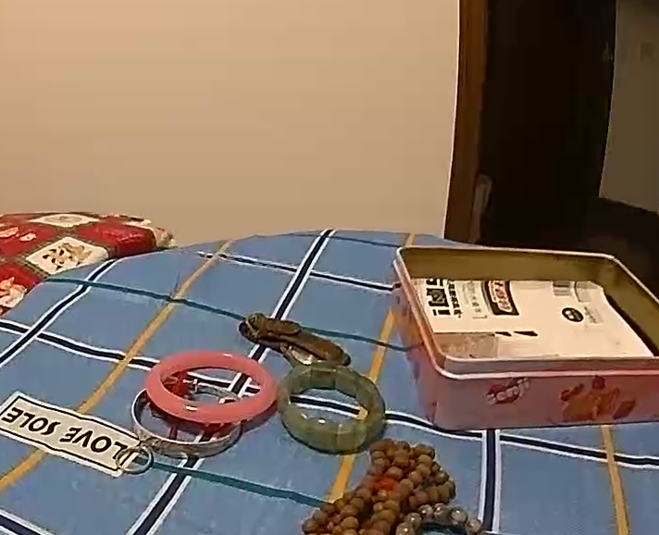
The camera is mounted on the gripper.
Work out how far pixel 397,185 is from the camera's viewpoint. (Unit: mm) About 1489 mm.
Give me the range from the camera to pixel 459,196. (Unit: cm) About 148.1 cm.
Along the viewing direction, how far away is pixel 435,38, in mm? About 1323 mm.
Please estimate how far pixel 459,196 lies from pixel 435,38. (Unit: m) About 0.413 m.
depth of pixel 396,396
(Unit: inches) About 13.6 in.
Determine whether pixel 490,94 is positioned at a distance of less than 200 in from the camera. Yep.
